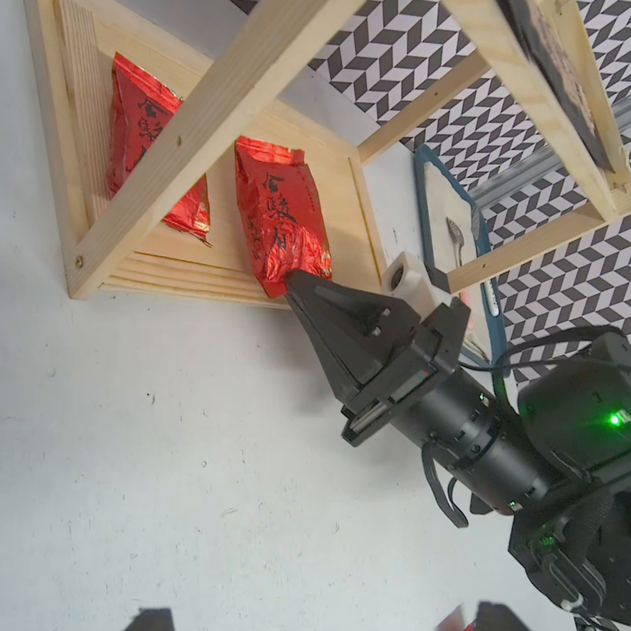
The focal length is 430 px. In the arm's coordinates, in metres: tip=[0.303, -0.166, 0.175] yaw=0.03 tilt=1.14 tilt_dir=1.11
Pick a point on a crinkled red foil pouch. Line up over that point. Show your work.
Crinkled red foil pouch: pixel (281, 222)
Spot straight below the gripper: (48, 609)
Offset right in the image ≈ 0.072 m
Offset up in the image ≈ 0.216 m
Image right, in the arm's axes = (cos(yaw), sin(yaw)) = (cos(0.03), sin(0.03)) = (1.000, 0.030)
Image up, in the arm's axes = (-sin(yaw), cos(yaw)) = (-0.030, 1.000)
Move = offset right * image right + offset up * image up = 0.072 * (1.000, 0.030) + 0.216 * (-0.030, 1.000) = (0.066, 0.218) m
New position = tip + move = (0.303, -0.166) + (0.066, 0.218) = (0.369, 0.052) m
Distance to move = sqrt(0.066^2 + 0.218^2) = 0.228 m
Lined up before moving (within 0.02 m)? 0.228 >= 0.02, so no
